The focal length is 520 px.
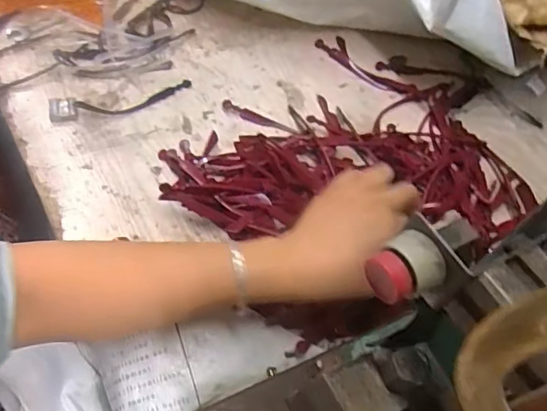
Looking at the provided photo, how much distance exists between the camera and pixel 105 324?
1.198ft

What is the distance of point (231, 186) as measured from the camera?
51.1cm

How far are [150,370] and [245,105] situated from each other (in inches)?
13.08

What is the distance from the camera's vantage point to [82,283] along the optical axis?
0.352 meters

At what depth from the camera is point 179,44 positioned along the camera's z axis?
65.0 centimetres

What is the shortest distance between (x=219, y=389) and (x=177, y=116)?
1.038 feet

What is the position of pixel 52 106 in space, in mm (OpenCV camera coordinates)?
(-247, -109, 557)

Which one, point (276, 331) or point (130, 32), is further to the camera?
point (130, 32)

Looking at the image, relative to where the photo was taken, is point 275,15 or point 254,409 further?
point 275,15

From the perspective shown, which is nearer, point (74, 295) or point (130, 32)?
point (74, 295)

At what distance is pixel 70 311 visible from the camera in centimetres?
35.1

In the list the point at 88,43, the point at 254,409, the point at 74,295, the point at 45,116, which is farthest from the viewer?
the point at 88,43

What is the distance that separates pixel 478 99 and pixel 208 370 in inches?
18.99

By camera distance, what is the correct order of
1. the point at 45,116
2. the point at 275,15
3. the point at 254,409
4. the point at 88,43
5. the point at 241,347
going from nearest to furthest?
the point at 254,409, the point at 241,347, the point at 45,116, the point at 88,43, the point at 275,15

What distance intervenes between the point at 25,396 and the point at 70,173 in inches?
8.94

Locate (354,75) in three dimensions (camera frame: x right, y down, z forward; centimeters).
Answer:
(9.6, -16.0, 68.3)

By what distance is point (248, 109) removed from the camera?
2.014 ft

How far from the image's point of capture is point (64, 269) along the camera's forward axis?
0.352 meters

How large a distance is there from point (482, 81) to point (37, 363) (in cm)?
61.5

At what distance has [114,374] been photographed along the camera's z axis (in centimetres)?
41.2

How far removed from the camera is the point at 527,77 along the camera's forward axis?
2.318 feet

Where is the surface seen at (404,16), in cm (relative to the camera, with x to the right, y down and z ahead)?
(15.4, -22.6, 67.7)

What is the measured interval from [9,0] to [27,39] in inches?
2.77
